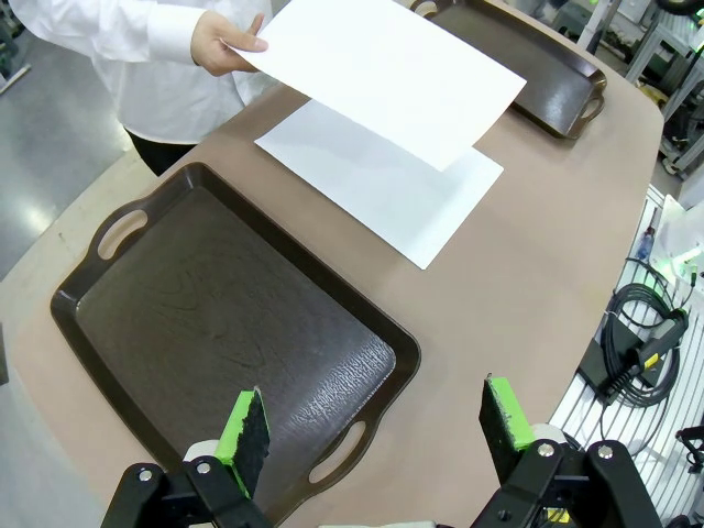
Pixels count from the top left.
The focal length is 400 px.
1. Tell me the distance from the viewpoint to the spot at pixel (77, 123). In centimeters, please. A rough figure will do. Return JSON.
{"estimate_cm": 168}
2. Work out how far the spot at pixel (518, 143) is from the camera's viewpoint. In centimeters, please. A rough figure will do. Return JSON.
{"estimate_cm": 57}
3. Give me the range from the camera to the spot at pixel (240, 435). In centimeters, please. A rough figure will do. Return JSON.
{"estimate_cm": 11}
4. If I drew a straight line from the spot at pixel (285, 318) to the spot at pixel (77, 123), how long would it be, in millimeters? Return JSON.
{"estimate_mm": 2029}
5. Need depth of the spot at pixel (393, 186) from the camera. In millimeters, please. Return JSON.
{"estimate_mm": 522}
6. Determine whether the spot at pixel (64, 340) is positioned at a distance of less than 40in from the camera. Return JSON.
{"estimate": true}
